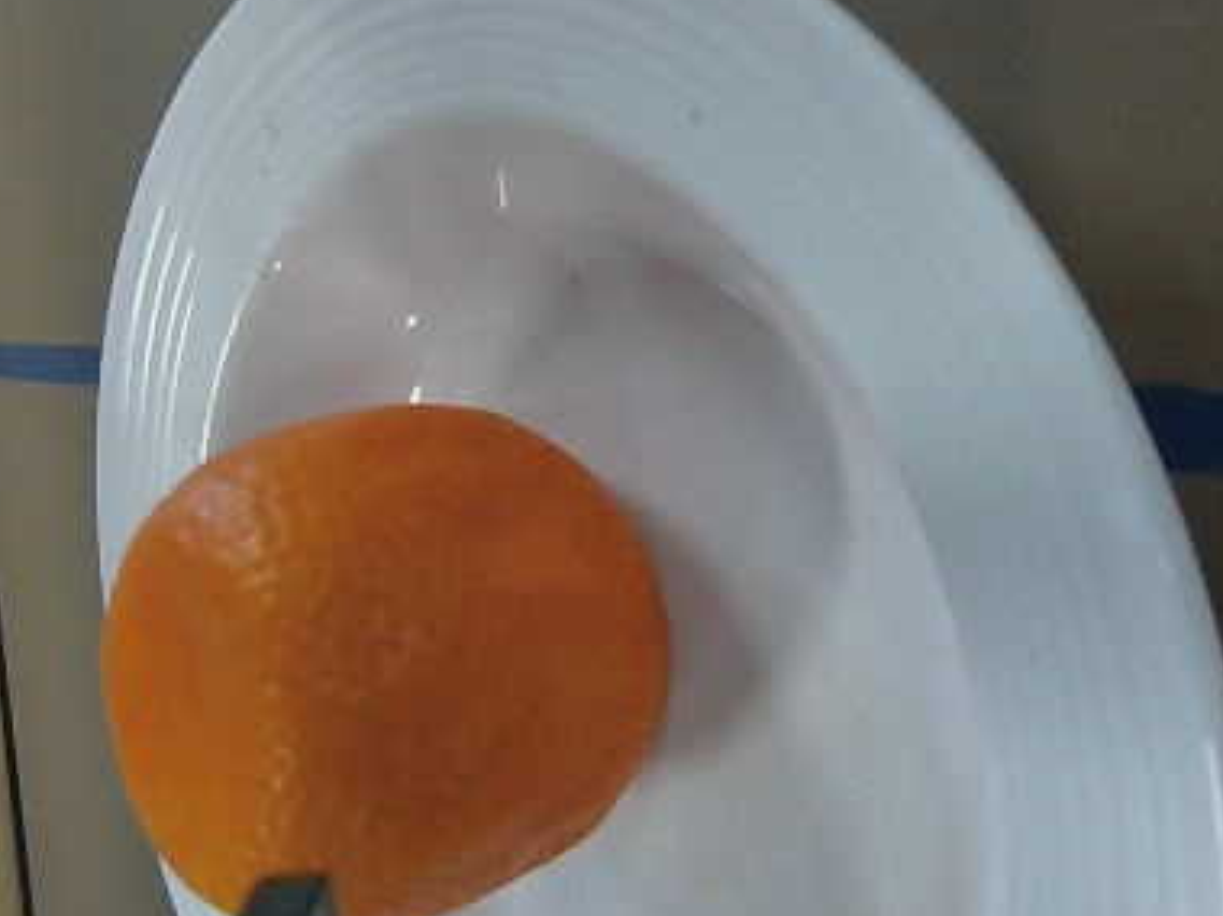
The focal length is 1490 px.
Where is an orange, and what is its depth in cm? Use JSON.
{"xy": [385, 637], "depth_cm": 18.1}
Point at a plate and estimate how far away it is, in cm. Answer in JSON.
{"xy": [527, 149], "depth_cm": 20.3}
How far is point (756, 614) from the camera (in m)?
0.210
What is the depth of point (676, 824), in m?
0.227
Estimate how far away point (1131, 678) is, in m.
0.141
